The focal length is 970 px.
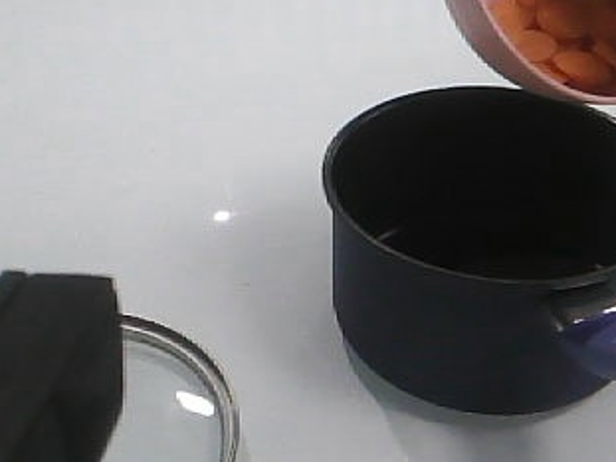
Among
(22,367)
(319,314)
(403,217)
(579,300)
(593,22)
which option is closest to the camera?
(22,367)

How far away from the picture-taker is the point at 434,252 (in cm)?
53.3

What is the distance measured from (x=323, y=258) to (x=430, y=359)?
12.6 centimetres

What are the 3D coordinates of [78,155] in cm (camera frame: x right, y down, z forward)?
(-14.3, -4.8, 63.0)

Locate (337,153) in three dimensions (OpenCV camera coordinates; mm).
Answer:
(14, -37, 462)

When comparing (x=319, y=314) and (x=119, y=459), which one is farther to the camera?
(x=319, y=314)

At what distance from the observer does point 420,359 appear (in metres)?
0.430

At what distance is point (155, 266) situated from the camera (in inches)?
21.24

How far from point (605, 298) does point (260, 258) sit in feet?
0.702

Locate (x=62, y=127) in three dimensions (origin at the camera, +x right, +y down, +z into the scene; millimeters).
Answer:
(-159, -68, 657)

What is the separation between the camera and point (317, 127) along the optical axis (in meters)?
0.650

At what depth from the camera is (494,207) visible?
0.542m

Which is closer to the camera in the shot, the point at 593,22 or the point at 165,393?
the point at 593,22

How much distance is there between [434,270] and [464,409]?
8.0 cm

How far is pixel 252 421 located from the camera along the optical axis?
17.71 inches

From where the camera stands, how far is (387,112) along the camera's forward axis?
50.0 centimetres

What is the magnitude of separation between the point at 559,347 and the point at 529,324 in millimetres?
19

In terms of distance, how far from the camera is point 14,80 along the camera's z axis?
2.326ft

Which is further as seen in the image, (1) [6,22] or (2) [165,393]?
(1) [6,22]

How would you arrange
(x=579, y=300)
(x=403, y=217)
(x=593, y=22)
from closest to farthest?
(x=579, y=300) < (x=593, y=22) < (x=403, y=217)

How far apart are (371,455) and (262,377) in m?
0.068

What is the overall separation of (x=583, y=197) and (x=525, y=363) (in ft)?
0.425

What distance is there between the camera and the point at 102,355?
104mm
